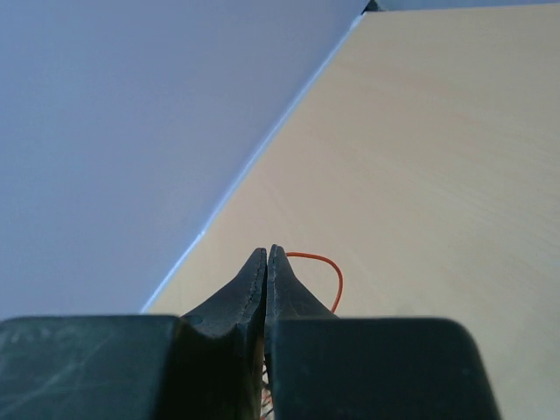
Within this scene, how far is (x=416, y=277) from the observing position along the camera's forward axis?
281 millimetres

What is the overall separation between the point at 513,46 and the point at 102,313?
0.838m

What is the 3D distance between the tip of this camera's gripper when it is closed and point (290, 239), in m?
0.296

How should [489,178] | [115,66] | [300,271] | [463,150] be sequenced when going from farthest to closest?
[115,66] > [300,271] > [463,150] > [489,178]

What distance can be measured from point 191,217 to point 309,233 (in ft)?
1.181

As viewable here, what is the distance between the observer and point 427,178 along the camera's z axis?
0.320 meters

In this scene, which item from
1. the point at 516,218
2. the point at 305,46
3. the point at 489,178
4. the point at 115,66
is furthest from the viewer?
the point at 305,46

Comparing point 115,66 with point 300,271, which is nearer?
point 300,271

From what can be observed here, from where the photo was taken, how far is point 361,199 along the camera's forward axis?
1.237 feet

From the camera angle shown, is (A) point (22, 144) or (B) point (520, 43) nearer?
(B) point (520, 43)

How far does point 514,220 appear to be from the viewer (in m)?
0.242

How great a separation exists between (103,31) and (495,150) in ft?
1.797

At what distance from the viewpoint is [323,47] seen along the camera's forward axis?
623 mm

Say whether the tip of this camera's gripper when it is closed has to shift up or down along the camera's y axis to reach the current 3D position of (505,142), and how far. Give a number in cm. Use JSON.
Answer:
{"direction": "up", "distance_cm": 7.6}

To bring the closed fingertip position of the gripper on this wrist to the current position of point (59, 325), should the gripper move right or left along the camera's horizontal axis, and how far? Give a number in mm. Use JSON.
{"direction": "left", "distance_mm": 17}

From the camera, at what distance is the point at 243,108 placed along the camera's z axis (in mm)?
632

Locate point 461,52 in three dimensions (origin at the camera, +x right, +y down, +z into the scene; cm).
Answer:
(19.0, -16.9, 36.2)

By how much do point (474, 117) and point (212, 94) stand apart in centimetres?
43.5

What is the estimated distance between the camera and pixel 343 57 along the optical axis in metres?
0.573

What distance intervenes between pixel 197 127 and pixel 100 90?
0.535 feet

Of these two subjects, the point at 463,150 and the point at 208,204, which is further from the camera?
the point at 208,204

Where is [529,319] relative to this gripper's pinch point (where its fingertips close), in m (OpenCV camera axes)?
(0.156, 0.046, 0.059)

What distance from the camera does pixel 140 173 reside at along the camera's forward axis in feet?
2.076

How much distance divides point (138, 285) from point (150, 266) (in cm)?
5.6

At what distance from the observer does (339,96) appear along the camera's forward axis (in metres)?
0.522

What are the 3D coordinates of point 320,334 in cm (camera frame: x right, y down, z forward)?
(0.4, 1.2, 3.3)

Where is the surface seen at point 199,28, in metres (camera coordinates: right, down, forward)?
(-0.131, -0.296, 0.551)
